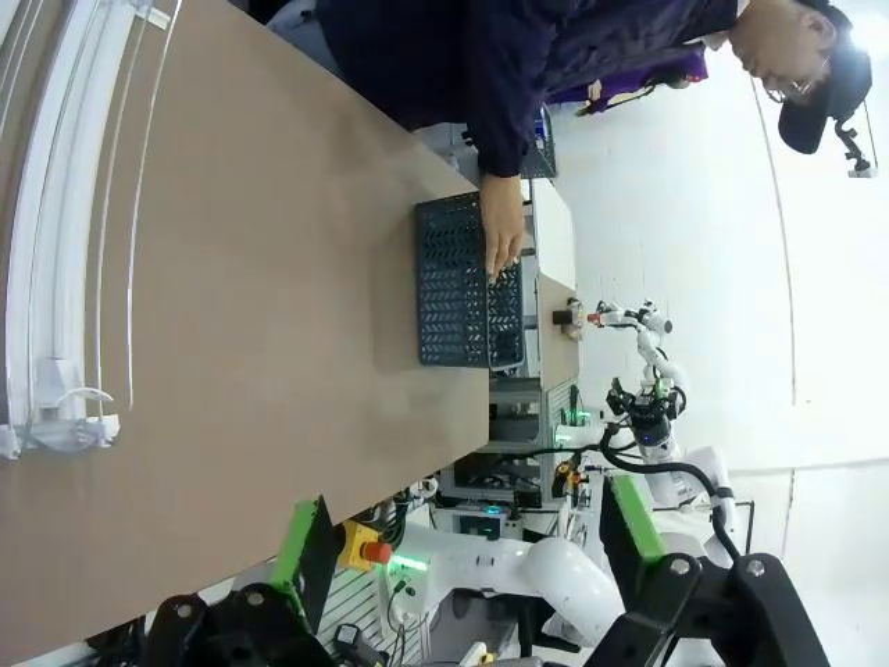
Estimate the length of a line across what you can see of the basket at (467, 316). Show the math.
Real span ≈ 28.0 cm
Edges: (464, 195), (472, 367)
Span in pixels = sqrt((472 - 464)^2 + (367 - 195)^2) = 172 px
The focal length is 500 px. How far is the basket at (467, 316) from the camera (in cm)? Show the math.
Distance = focal length * real span / span in pixels = 500 * 28.0 / 172 = 81.4 cm
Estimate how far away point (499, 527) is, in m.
3.041
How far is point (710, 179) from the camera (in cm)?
419.7
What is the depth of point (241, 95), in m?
0.445
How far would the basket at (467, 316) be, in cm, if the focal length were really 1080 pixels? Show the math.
Distance = focal length * real span / span in pixels = 1080 * 28.0 / 172 = 175.8 cm
